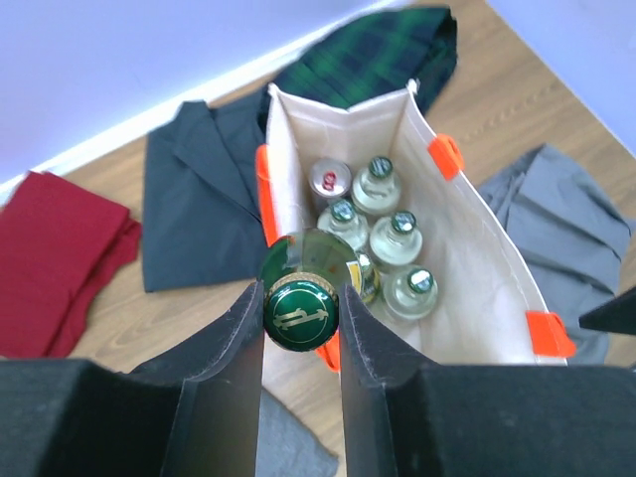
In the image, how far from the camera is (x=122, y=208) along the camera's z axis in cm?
60.9

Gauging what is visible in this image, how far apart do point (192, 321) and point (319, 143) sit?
1.072ft

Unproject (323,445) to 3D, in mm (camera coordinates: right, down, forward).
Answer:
(4, 270, 515)

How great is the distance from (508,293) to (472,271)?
0.06 meters

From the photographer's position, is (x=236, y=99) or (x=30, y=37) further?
(x=236, y=99)

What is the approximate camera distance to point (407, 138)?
1.409 feet

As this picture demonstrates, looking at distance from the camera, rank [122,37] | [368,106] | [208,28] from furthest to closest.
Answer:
[208,28]
[122,37]
[368,106]

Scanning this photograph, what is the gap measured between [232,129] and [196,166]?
0.08m

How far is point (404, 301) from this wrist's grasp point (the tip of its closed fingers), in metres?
0.31

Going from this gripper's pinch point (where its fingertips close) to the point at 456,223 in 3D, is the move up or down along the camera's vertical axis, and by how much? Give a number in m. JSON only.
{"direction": "up", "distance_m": 0.040}

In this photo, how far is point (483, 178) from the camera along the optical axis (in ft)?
2.06

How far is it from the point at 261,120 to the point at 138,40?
20.9 centimetres

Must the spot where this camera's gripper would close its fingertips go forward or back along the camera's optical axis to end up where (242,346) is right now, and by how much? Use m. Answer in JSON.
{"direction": "back", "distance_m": 0.058}

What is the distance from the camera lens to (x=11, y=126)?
57.5 cm

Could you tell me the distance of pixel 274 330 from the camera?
0.438 feet

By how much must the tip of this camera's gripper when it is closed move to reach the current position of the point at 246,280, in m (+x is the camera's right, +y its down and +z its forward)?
(-0.105, 0.038, 0.442)

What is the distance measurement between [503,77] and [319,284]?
0.71m

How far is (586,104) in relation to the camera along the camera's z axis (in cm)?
69.1

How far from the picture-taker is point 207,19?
59.1 cm

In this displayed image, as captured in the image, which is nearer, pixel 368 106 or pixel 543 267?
pixel 368 106

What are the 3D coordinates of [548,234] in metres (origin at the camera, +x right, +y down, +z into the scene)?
(0.321, -0.013, 0.545)

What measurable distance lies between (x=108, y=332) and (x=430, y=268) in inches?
18.72

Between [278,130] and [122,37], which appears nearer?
[278,130]

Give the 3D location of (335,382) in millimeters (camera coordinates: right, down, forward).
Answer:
(21, 194, 543)

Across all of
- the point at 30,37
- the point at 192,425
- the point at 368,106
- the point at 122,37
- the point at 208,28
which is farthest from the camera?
the point at 208,28

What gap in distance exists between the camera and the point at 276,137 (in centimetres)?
37.1

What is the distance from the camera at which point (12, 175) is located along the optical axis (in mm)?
647
